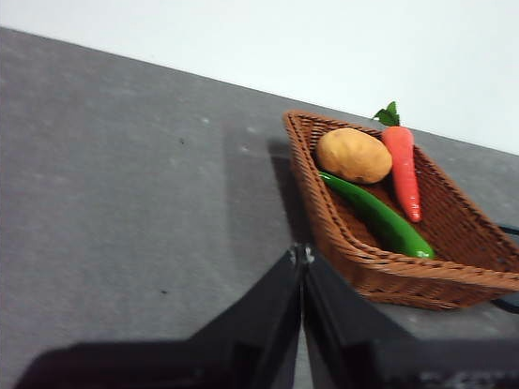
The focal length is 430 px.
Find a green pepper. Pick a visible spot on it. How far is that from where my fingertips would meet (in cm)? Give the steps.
Where the fingertips would meet: pixel (301, 259), depth ≈ 13.3 cm
Green pepper: pixel (377, 216), depth ≈ 41.4 cm
Forward = object depth - fingertip depth = 41.4 - 13.3 = 28.1 cm
Right of the fingertips ≈ 7.4 cm
Down from the fingertips ≈ 1.5 cm
Straight-line distance = √(forward² + right² + down²) = √(28.1² + 7.4² + 1.5²) = 29.1 cm
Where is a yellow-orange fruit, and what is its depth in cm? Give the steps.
Location: (353, 155)
Edges: (318, 141), (390, 170)
Size in pixels = √((390 - 318)² + (170 - 141)²) = 78 px
Real size ≈ 9.1 cm
Depth = focal length × real size / size in pixels = 430 × 9.1 / 78 = 50.2 cm
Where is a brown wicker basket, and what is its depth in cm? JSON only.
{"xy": [482, 272], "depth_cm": 32.9}
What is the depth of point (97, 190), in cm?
35.9
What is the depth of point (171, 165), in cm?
43.5
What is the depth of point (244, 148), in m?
0.527
